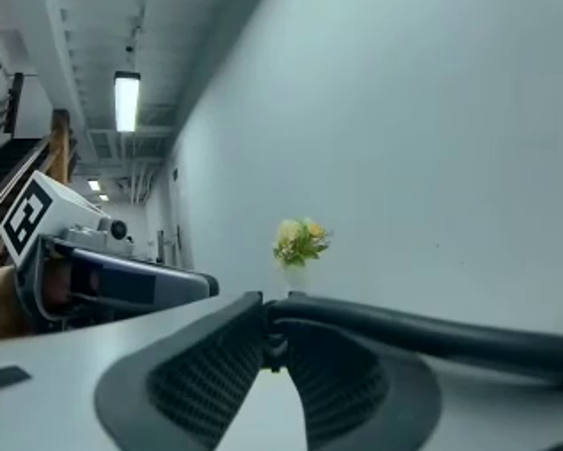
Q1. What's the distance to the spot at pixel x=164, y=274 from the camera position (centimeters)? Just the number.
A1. 17.7

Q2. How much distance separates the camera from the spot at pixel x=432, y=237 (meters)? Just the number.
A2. 0.600

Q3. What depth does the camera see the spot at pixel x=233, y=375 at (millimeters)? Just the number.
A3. 96

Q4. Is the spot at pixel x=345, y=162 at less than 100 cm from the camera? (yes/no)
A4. yes

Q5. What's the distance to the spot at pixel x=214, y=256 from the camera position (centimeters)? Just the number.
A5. 208.3

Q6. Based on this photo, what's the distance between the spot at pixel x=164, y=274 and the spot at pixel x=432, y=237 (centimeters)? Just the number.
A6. 60.5

